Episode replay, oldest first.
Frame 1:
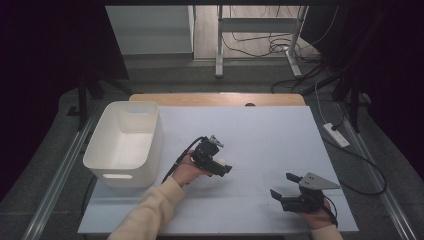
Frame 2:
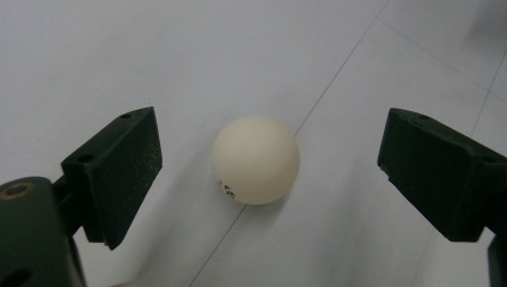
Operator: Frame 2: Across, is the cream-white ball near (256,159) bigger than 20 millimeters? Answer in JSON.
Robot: {"estimate": true}
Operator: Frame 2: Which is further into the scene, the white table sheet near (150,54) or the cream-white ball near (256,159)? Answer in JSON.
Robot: {"estimate": "white table sheet"}
